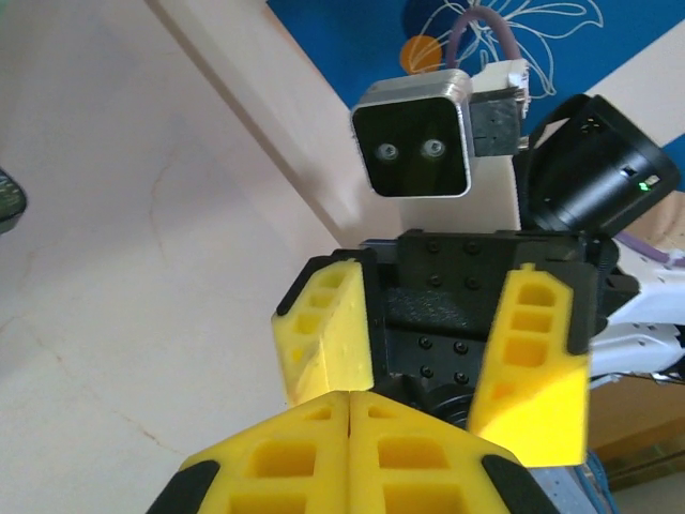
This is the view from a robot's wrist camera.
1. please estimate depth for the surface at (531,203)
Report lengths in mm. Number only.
217
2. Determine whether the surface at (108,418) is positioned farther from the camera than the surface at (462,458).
Yes
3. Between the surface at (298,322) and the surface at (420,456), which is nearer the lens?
surface at (420,456)
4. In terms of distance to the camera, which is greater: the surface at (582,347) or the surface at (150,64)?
surface at (150,64)
